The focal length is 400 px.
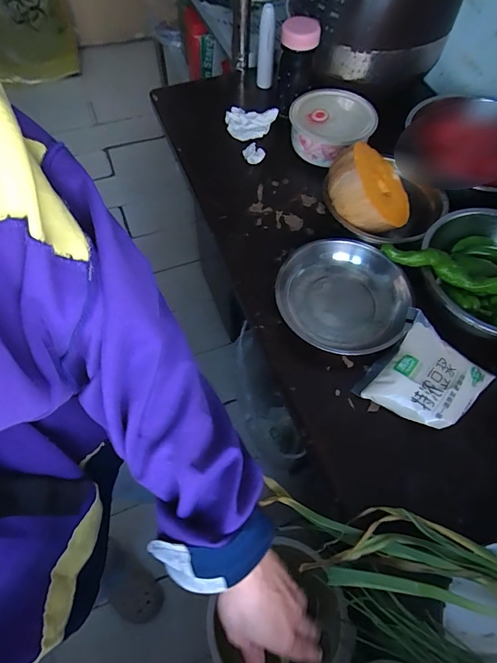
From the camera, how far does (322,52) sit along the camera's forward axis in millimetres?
735

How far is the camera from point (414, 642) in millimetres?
383

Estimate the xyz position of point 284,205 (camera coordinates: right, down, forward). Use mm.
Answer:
(64, -220, 695)

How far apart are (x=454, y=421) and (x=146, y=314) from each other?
403 mm

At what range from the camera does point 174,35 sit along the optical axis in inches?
53.36

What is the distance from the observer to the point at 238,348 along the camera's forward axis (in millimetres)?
931

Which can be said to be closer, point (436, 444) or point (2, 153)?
point (2, 153)

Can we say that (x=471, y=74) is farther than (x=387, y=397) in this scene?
Yes

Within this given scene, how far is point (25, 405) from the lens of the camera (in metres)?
0.238

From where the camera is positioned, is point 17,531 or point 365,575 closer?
point 17,531

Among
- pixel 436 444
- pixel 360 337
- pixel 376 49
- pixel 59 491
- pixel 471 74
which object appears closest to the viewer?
pixel 59 491

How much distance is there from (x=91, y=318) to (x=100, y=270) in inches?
1.25

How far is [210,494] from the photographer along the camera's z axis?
0.299 meters

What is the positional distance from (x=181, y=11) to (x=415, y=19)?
0.886 meters

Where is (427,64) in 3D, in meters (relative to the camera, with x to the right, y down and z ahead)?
(0.341, -0.508, 0.758)

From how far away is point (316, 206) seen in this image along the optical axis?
0.698 metres

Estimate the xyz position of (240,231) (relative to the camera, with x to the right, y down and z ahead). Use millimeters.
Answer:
(-13, -168, 669)

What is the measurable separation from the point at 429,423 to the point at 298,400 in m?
0.164

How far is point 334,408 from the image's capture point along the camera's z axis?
52.6 cm

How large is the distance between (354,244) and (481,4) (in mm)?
554

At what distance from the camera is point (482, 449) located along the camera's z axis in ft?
1.664

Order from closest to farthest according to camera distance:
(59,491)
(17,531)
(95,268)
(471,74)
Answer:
(95,268) → (17,531) → (59,491) → (471,74)

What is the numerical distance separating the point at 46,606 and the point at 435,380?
48.6 cm
